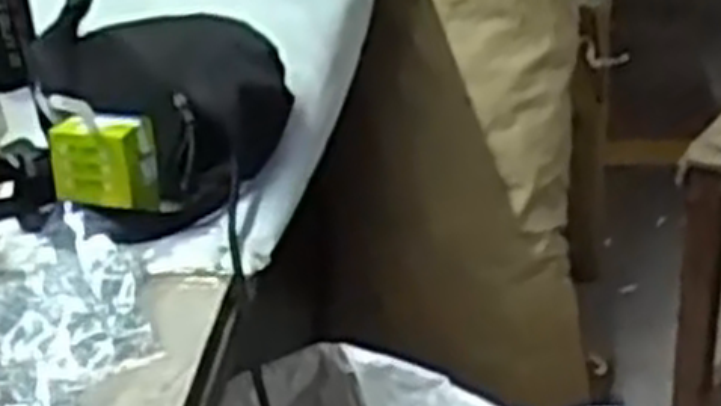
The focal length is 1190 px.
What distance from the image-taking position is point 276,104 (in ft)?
2.750

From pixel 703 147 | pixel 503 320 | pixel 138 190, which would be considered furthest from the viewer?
pixel 503 320

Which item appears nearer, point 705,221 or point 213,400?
point 213,400

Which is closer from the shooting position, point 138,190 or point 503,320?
point 138,190

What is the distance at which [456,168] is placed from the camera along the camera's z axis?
1622 millimetres

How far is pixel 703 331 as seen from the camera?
1.480 metres

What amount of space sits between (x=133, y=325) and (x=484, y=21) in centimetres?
113.8

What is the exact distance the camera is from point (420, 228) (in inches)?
61.92

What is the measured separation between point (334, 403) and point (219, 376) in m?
0.183

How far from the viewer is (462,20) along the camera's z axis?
1.688 m

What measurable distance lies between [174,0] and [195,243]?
0.525 meters

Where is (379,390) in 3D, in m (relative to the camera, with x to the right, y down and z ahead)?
(0.012, 0.123, 0.779)

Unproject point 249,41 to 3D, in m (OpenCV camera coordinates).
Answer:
(-0.081, -0.118, 0.878)

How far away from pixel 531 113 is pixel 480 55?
11.1 centimetres

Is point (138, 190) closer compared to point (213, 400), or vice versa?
point (213, 400)

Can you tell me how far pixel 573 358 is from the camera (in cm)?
181.1

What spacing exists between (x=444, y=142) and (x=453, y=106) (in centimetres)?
5.7

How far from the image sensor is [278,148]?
2.809 feet

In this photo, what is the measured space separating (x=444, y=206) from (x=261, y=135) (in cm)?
79.5

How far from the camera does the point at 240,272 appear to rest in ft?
2.337

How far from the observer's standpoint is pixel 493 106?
1.688 m

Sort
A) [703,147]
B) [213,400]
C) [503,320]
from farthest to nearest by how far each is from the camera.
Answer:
[503,320], [703,147], [213,400]

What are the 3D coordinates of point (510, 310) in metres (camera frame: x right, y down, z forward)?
(0.213, 0.152, 1.687)
